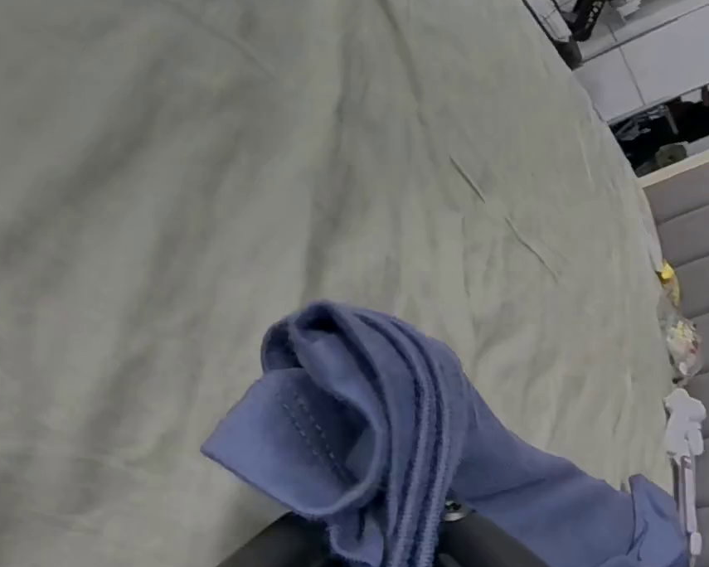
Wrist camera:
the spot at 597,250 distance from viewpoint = 64.8 centimeters
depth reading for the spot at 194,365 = 17.0 centimeters
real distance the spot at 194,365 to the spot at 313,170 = 12.4 centimeters
